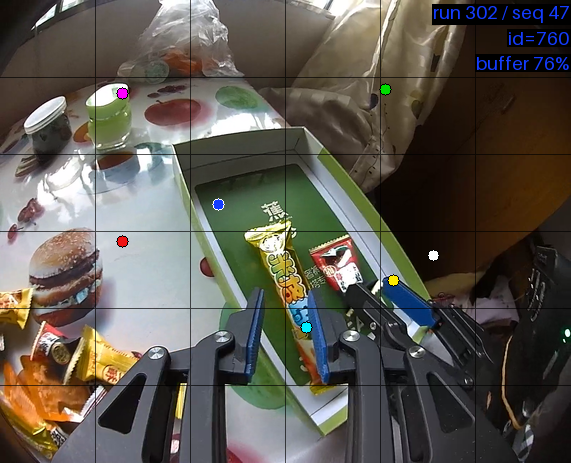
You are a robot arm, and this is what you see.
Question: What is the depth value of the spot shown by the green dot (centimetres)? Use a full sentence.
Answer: The depth at the spot shown by the green dot is 38.9 cm.

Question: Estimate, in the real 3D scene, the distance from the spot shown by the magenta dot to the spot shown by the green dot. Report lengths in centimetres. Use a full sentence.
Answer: The direct distance between the spot shown by the magenta dot and the spot shown by the green dot works out to 52.0 cm.

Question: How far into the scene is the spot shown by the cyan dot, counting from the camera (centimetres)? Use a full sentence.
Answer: The spot shown by the cyan dot appears at a camera distance of 13.3 cm.

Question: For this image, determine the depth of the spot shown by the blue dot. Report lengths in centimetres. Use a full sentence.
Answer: The picture puts the spot shown by the blue dot at a depth of 18.3 cm.

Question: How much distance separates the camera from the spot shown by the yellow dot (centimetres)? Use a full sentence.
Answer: The depth at the spot shown by the yellow dot is 16.5 cm.

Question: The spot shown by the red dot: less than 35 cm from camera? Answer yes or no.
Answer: yes

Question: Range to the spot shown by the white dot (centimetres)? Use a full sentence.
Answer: From the lens, the spot shown by the white dot is about 73.2 cm away.

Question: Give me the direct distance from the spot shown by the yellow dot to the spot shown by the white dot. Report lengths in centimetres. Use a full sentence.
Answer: The estimated distance from the spot shown by the white dot to the spot shown by the yellow dot is 76.3 cm.

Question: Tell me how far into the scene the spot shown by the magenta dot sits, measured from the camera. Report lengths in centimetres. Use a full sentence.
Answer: From the look of it, the spot shown by the magenta dot is 14.2 cm from the camera.

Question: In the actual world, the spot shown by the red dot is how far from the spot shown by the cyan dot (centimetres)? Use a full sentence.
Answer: Measured in 3D, the distance from the spot shown by the red dot to the spot shown by the cyan dot is 15.4 cm.

